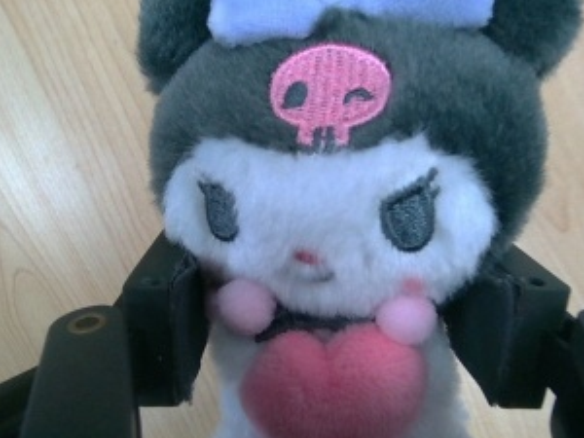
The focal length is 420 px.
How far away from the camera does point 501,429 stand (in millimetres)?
230

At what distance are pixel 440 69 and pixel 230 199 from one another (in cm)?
4.0

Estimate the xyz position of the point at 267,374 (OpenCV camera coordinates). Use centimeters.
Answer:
(-0.4, 2.8, 7.6)

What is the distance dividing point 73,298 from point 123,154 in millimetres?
86

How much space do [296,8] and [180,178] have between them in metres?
0.04

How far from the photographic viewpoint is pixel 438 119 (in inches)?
2.61

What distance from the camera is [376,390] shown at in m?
0.07

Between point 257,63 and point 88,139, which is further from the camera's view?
point 88,139

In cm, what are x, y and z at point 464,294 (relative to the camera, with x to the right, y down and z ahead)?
(3.4, 1.5, 8.4)

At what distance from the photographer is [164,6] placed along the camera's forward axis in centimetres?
7.0

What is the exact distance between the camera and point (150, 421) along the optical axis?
0.24 meters

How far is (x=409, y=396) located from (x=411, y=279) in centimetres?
2.0

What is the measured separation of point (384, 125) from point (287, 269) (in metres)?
0.03

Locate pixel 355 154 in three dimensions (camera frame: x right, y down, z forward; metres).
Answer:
(0.010, -0.010, 0.069)

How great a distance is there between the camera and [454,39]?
2.62 inches

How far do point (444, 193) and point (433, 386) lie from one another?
0.04 metres

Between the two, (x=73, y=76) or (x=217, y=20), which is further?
(x=73, y=76)

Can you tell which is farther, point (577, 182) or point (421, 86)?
point (577, 182)

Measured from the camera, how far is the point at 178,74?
7.4cm

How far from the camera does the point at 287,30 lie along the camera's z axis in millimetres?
66

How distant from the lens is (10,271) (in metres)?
0.24
